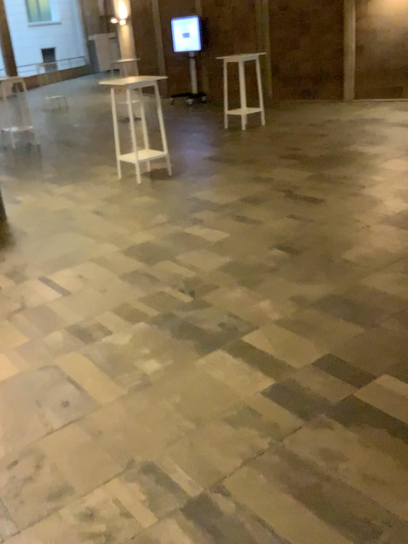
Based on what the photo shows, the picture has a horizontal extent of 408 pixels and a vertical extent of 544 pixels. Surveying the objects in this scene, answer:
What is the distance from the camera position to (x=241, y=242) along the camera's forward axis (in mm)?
4646

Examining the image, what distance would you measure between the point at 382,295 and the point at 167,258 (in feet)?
5.47

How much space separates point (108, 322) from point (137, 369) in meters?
0.61

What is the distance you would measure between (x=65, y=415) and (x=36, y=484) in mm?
448

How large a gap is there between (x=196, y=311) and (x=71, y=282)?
1102mm

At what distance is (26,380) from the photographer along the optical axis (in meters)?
3.03

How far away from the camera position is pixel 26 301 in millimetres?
3966

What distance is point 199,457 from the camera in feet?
7.82

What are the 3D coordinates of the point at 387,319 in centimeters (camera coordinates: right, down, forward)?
(105, 27, 330)

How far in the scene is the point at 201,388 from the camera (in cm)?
285

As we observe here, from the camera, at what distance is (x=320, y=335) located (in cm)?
321

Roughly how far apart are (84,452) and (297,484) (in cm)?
91

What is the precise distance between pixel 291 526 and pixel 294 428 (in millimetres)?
533

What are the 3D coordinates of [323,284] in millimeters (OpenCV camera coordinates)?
(791, 85, 3789)

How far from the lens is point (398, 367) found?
286 centimetres

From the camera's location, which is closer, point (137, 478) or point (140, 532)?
point (140, 532)

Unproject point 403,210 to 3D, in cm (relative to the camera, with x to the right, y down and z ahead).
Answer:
(175, -54, 501)

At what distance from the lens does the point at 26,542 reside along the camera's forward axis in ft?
6.74

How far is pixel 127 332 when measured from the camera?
342 centimetres
